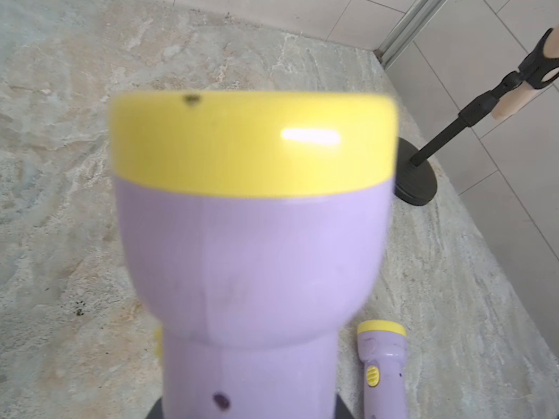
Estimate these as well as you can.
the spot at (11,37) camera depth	13.2 inches.
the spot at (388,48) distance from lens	29.1 inches.
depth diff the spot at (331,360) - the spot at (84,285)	-7.6 inches.
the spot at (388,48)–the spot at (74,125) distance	24.8 inches.
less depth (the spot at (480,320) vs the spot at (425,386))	The spot at (425,386).
